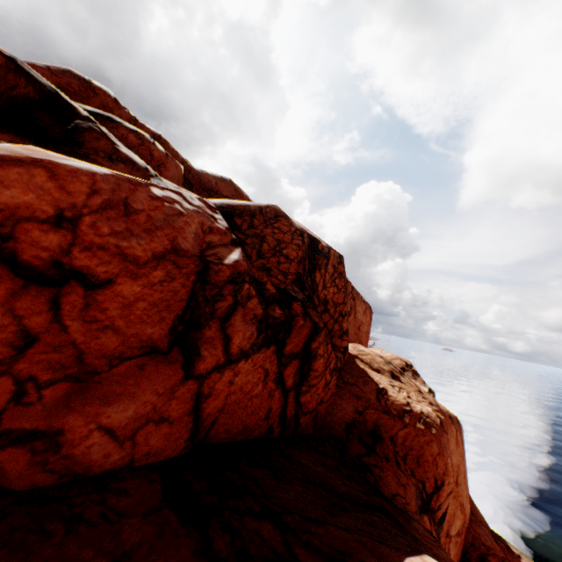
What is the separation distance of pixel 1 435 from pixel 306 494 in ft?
18.1

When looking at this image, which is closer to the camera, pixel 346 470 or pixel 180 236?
pixel 180 236

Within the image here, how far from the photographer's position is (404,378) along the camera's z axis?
17922mm

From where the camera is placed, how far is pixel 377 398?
12.9m

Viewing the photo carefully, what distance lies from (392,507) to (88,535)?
24.0 ft

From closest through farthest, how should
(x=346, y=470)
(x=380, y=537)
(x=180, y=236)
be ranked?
(x=380, y=537)
(x=180, y=236)
(x=346, y=470)

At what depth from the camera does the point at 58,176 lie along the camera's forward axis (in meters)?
4.89

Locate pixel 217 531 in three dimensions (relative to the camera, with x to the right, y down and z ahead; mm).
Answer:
(-1026, 4039, 4527)

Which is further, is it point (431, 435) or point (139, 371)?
point (431, 435)

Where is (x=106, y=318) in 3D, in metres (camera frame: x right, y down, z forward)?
(-3.54, 0.76, 5.71)

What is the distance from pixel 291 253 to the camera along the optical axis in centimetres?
1007

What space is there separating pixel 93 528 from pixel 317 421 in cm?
792

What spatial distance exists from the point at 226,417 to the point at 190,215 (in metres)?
5.25

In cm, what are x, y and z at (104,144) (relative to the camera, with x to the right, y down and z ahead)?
(-788, -611, 1258)

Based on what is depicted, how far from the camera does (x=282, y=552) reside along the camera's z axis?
439 centimetres

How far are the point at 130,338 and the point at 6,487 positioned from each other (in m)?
2.77

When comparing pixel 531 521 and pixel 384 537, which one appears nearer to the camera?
pixel 384 537

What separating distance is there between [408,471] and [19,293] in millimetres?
14270

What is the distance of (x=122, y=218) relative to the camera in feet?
18.9

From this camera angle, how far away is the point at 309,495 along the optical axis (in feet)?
19.4

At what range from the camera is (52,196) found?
4863 mm

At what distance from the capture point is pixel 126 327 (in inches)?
234

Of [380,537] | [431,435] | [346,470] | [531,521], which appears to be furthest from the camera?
[531,521]
